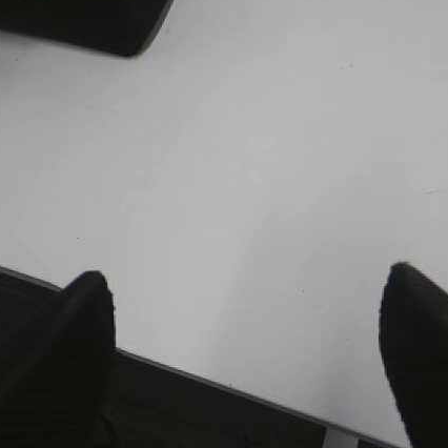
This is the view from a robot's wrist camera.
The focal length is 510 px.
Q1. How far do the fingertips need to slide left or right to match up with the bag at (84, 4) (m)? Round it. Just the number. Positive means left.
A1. 0.12

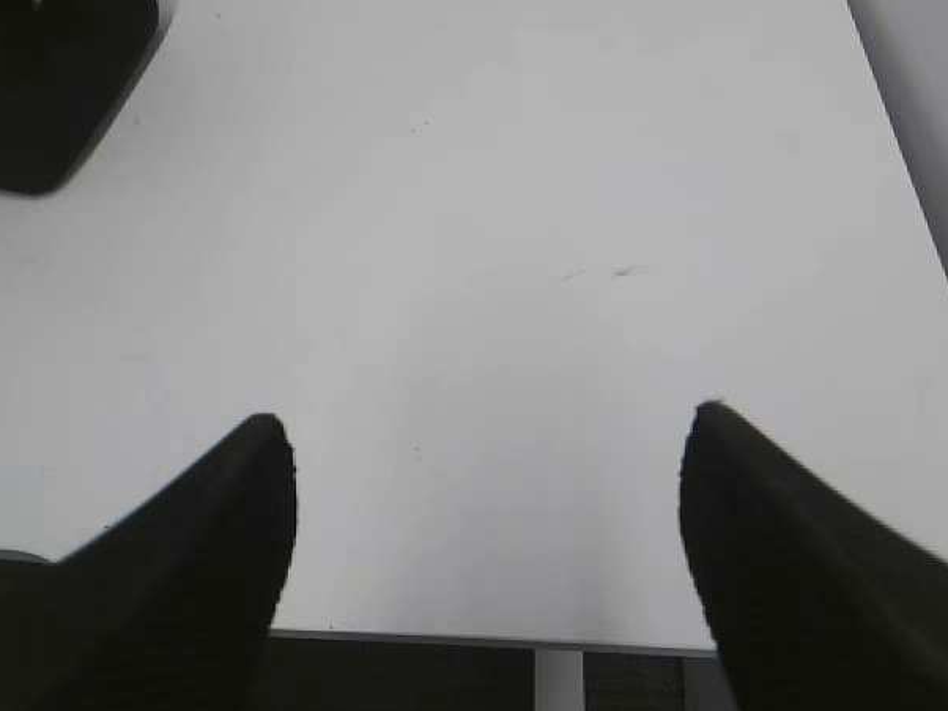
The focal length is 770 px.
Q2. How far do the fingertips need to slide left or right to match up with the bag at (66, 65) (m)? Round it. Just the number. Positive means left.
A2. 0.20

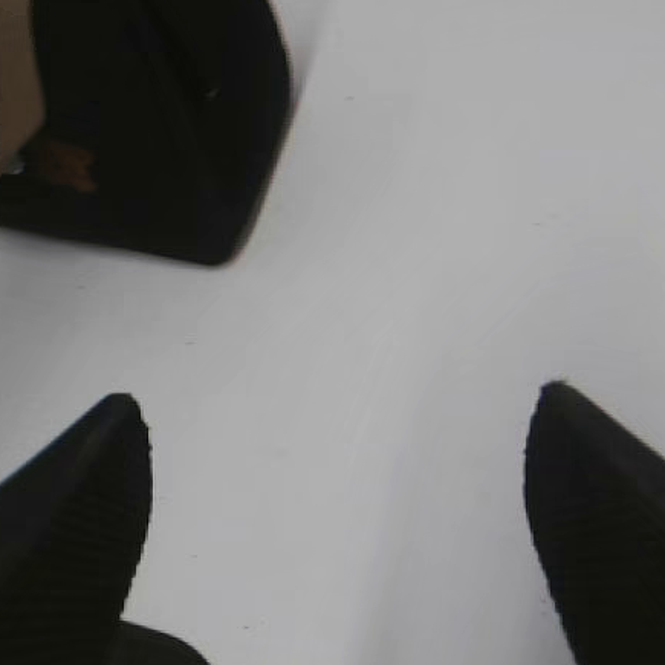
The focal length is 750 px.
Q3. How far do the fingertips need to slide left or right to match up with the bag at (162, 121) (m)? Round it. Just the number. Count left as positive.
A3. 0.08

